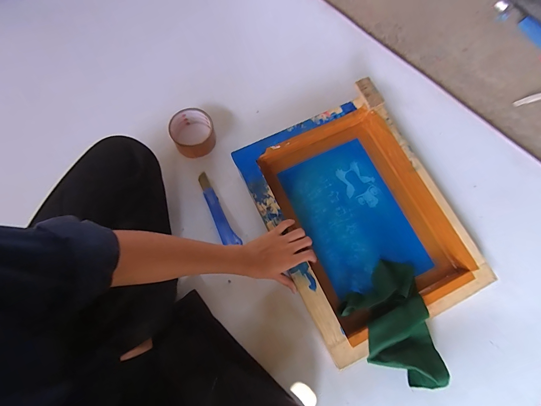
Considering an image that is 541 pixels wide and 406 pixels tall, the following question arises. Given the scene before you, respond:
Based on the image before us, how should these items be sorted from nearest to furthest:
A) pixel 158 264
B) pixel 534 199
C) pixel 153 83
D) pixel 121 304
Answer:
pixel 158 264
pixel 121 304
pixel 534 199
pixel 153 83

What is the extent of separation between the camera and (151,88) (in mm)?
1015

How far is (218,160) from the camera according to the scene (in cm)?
61.7

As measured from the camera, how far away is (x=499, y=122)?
2.331ft

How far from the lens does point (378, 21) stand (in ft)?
2.634

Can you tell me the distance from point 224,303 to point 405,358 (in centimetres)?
31.1

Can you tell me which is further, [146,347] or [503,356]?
[503,356]

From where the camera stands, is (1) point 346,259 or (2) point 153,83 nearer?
(1) point 346,259

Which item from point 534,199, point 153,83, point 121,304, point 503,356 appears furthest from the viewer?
point 153,83

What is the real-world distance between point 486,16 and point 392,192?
594 mm

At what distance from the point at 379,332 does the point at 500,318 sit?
0.233 meters

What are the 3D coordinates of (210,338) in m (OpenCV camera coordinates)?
(-0.093, 0.209, 0.470)

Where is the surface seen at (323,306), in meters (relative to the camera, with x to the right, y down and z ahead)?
(0.088, 0.171, 0.504)

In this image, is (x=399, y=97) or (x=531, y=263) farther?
(x=399, y=97)

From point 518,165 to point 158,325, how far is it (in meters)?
0.729

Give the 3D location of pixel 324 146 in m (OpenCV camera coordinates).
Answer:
(0.108, -0.113, 0.611)

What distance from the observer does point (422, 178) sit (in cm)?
57.5

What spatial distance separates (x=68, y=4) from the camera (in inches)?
30.50

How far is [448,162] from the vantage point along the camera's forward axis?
2.072ft

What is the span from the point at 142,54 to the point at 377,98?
0.721m

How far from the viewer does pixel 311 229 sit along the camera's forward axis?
0.560 m

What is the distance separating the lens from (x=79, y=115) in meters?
0.999

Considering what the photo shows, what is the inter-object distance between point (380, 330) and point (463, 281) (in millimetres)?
170
